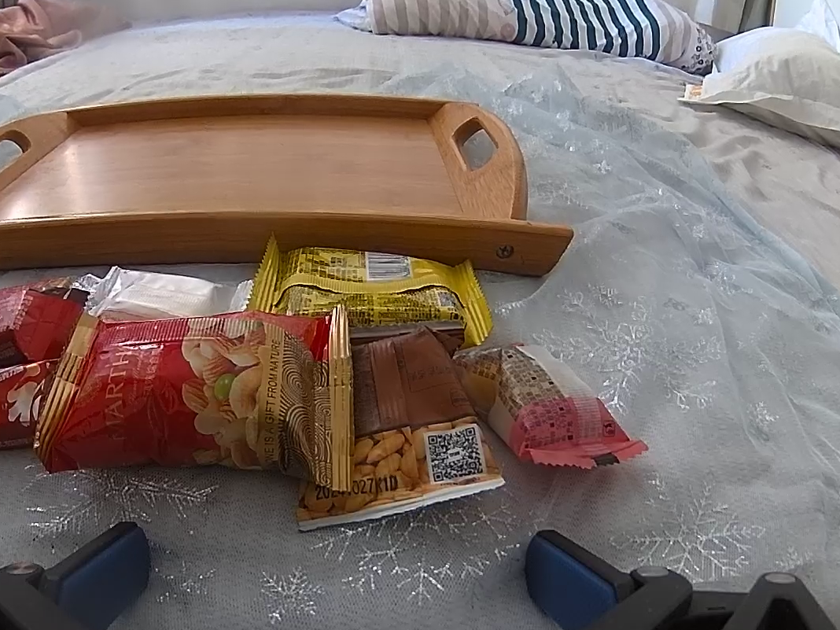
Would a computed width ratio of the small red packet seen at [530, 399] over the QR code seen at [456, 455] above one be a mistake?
no
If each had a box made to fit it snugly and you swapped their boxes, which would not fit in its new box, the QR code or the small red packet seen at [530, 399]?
the small red packet
